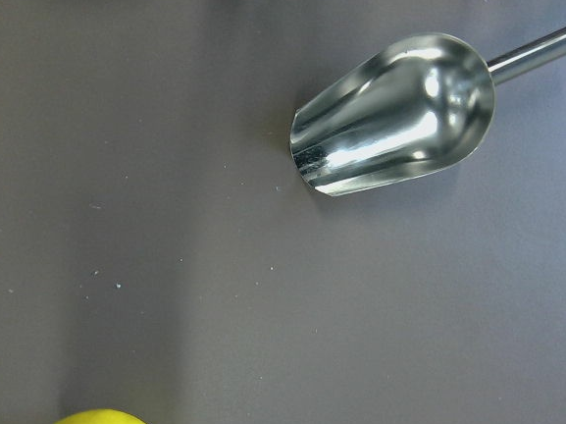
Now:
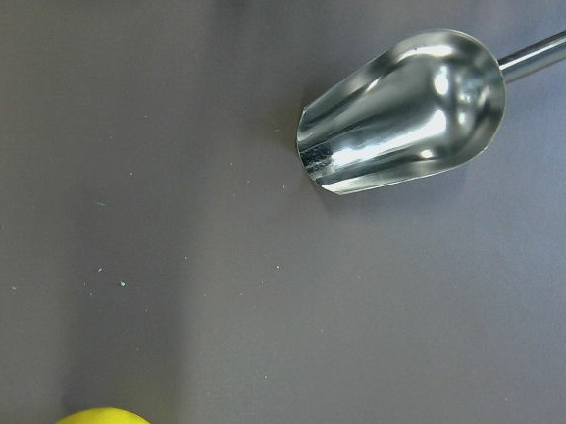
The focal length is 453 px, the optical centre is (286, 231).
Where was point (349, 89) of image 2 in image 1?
[341, 92]
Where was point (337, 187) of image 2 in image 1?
[330, 189]
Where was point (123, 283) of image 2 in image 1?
[118, 285]
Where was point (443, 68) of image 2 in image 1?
[434, 70]
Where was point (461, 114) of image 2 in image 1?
[452, 115]
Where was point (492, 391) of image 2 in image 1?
[486, 389]
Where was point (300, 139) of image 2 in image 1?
[293, 142]
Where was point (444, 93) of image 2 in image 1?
[435, 95]
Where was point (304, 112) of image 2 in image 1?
[296, 115]
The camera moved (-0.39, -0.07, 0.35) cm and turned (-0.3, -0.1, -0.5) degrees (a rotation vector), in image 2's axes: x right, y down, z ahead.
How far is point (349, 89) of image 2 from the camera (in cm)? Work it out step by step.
Same point in image 1: (341, 92)
Lens distortion: small
Without the rotation = (341, 92) rotated by (0.3, 0.1, 0.5) degrees = (343, 90)
Disparity in x = 343 - 349 = -6 px, too small to triangulate
Depth by eye ≈ 32.7 cm
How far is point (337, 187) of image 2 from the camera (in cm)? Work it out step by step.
Same point in image 1: (330, 189)
Lens distortion: small
Without the rotation = (330, 189) rotated by (0.3, 0.1, 0.5) degrees = (331, 187)
Disparity in x = 331 - 337 = -6 px, too small to triangulate
Depth by eye ≈ 34.5 cm
